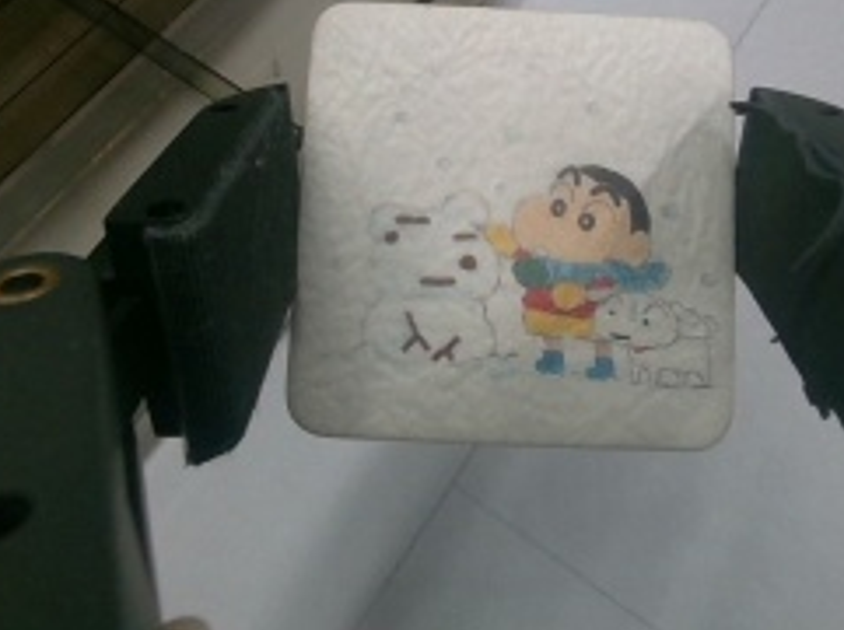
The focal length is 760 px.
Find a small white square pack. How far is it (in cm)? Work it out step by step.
Location: (513, 302)
Opposite edges: (303, 217), (730, 237)
Size in pixels = sqrt((730 - 303)^2 + (237 - 217)^2) = 427 px
True size: about 5.1 cm
Depth = focal length * true size / size in pixels = 760 * 5.1 / 427 = 9.1 cm
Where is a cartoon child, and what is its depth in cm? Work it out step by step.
Location: (576, 239)
Opposite edges: (522, 297), (650, 250)
Size in pixels = sqrt((650 - 522)^2 + (297 - 250)^2) = 136 px
True size: about 1.6 cm
Depth = focal length * true size / size in pixels = 760 * 1.6 / 136 = 8.9 cm
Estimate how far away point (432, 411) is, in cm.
8.9
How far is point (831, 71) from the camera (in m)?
0.20
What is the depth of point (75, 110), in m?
0.19
